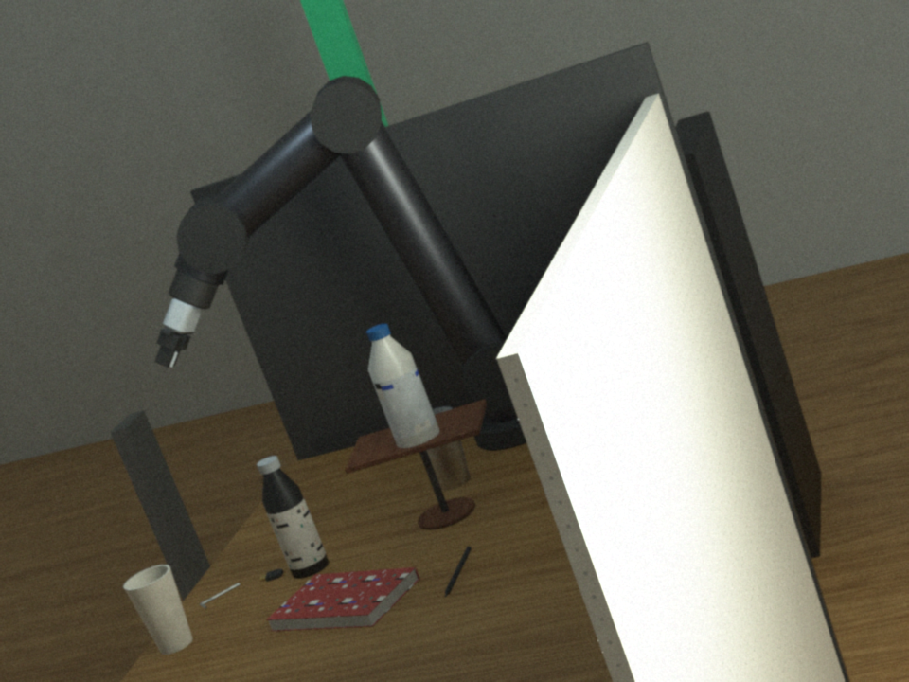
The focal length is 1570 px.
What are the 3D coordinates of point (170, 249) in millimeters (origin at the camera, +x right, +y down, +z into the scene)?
(-1106, -356, 6135)

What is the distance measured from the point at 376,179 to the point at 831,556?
5.124 feet

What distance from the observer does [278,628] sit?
2051 mm

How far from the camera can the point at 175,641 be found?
210.1cm

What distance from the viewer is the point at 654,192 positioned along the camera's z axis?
84.19 inches

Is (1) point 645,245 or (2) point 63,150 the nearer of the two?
(1) point 645,245

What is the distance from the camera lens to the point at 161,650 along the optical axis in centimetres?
211.0

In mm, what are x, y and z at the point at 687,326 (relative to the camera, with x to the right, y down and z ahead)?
(314, -20, 2114)

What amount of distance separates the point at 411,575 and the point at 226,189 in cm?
68.2

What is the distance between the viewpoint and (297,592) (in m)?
2.106

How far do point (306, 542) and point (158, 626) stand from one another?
0.763 feet

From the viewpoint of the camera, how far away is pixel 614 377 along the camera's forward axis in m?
1.629

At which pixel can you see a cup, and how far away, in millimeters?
[160, 607], 2083 millimeters

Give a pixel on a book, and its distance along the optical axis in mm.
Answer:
[344,600], 2026 mm

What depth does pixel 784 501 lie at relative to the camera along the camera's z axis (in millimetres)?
2531

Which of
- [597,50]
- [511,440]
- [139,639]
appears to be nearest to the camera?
[511,440]

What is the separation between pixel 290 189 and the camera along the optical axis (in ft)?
7.683

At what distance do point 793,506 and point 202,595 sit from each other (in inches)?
38.94

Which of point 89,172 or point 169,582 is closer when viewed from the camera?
point 169,582
